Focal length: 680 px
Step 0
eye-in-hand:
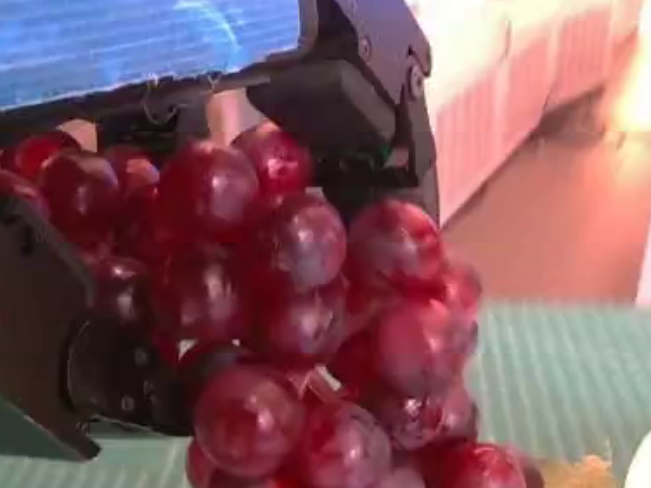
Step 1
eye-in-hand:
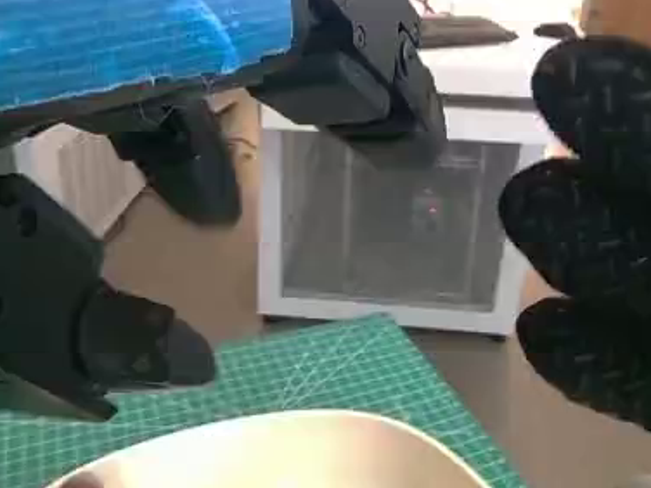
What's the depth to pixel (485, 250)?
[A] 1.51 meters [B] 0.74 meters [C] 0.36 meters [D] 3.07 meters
[A] 1.51 meters
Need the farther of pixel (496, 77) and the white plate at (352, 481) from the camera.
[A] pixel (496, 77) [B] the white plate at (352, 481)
[A] pixel (496, 77)
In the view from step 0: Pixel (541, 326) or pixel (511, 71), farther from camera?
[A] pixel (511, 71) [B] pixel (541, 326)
[A] pixel (511, 71)
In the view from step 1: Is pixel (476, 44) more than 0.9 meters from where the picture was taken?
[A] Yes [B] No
[A] Yes
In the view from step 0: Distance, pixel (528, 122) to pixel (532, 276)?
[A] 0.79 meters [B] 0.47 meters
[A] 0.79 meters
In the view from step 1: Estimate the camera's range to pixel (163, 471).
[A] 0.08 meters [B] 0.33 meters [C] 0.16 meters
[B] 0.33 meters
